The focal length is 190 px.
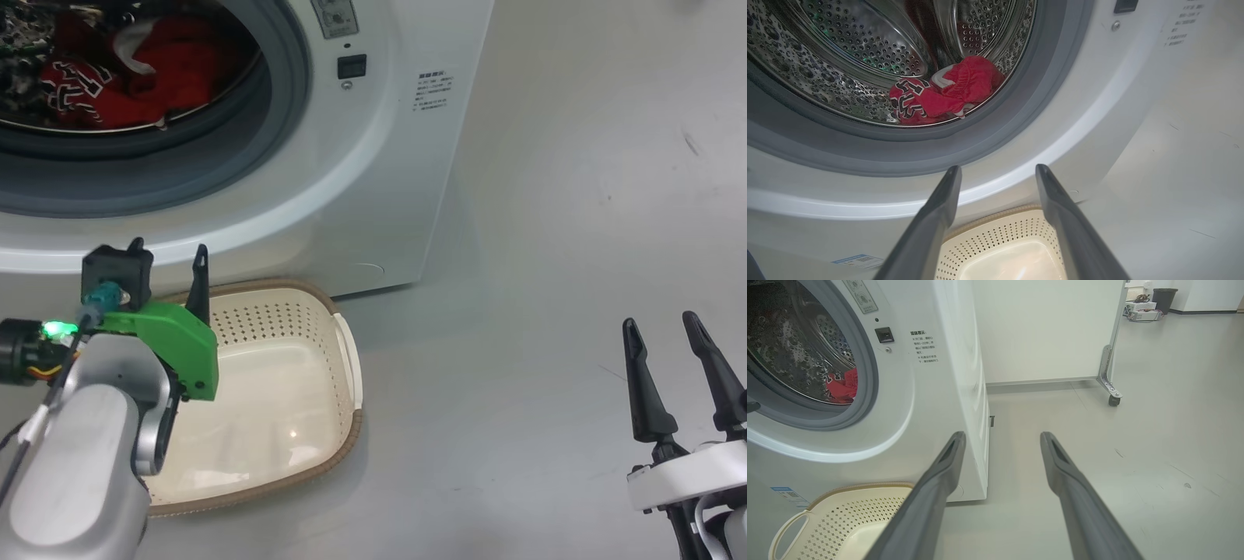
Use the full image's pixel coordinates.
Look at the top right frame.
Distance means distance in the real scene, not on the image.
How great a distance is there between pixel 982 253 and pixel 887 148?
32.3cm

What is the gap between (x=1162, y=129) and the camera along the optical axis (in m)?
0.63

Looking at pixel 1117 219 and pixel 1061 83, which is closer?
pixel 1061 83

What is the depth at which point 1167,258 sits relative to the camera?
39.3 centimetres

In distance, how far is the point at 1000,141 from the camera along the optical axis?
0.23m

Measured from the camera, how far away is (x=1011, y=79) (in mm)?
228

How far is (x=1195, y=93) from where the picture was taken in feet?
2.38

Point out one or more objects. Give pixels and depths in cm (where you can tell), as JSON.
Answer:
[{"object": "steel drum", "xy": [864, 39]}, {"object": "clothes", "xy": [944, 95], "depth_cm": 25.9}]

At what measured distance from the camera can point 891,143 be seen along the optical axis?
0.771ft

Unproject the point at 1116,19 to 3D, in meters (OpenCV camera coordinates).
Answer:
(0.106, -0.102, 0.157)

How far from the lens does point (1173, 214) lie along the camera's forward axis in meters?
0.45

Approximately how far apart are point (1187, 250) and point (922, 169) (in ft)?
1.92

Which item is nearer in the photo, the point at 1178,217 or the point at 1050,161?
the point at 1050,161

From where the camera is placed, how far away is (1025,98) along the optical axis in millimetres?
206

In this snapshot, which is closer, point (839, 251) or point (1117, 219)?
point (839, 251)

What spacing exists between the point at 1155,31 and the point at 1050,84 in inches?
4.00

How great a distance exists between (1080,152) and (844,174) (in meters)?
0.30

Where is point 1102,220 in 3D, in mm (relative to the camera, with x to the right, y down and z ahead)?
(265, 199, 457)
